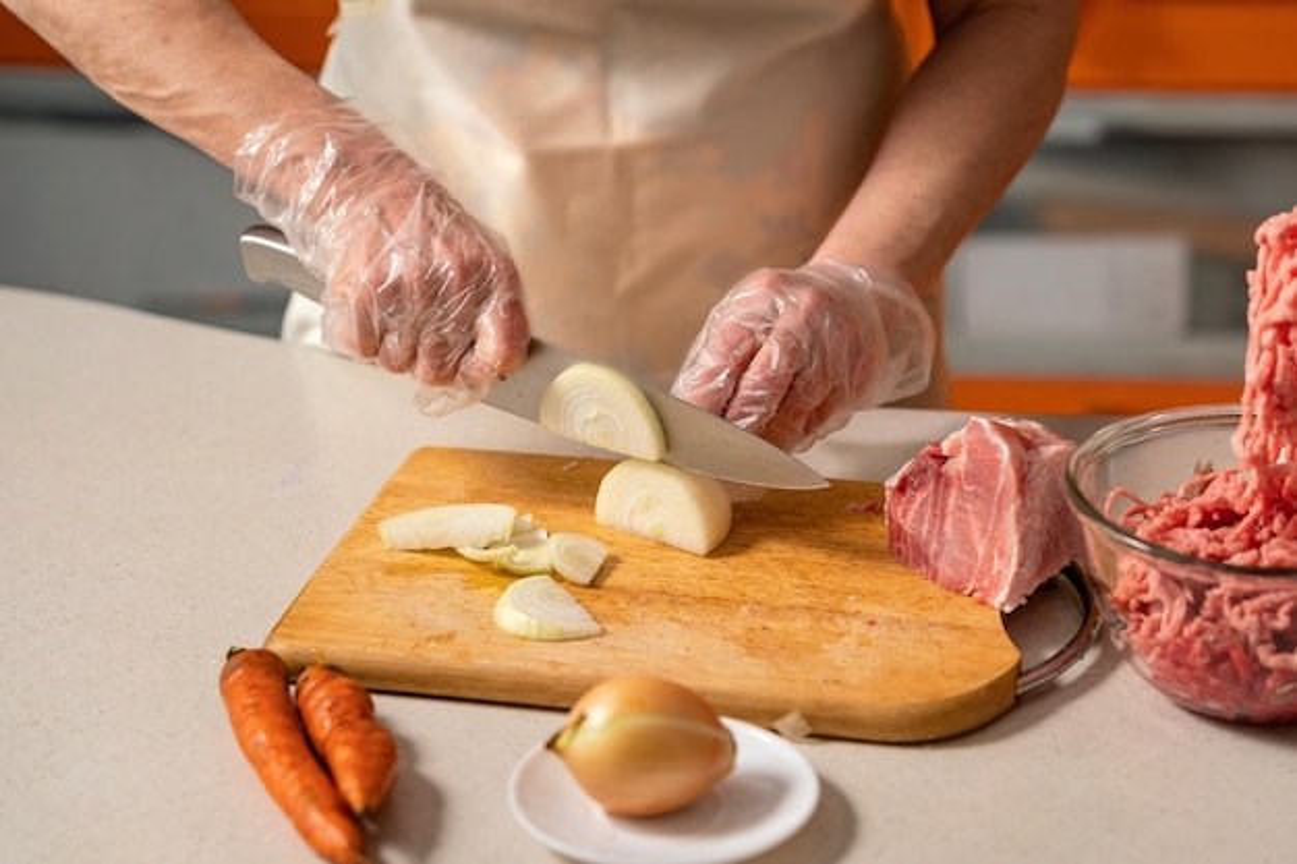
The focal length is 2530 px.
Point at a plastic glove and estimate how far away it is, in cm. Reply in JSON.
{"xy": [388, 253], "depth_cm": 130.7}
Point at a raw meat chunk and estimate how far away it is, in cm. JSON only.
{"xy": [985, 510], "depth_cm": 123.7}
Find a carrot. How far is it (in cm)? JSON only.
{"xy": [347, 736], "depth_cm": 110.3}
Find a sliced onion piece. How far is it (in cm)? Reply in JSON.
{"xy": [448, 527], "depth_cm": 128.4}
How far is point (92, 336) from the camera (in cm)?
164.2
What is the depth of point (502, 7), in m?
1.51
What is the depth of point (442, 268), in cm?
129.8
